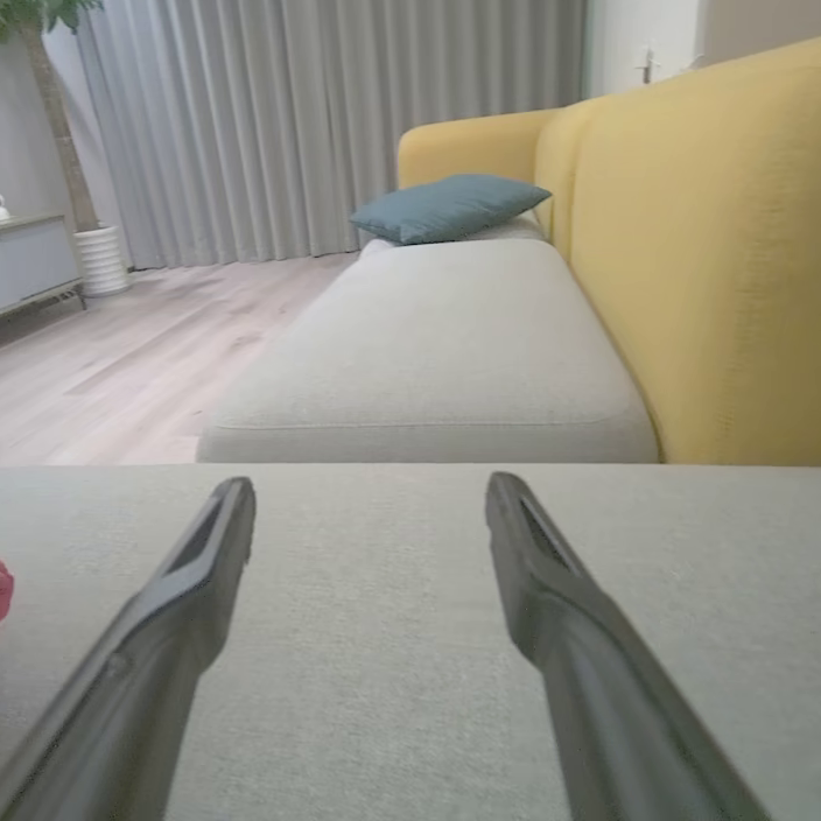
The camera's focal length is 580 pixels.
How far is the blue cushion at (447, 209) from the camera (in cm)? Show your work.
Actual size ≈ 51.5 cm
Opposite edges: (366, 231), (535, 186)
Size in pixels = √((535 - 366)² + (231 - 186)²) = 175 px
Depth = focal length · actual size / size in pixels = 580 · 51.5 / 175 = 170.7 cm
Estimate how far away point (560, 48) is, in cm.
306.5
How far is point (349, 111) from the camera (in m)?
3.399
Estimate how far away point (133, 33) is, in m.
3.387
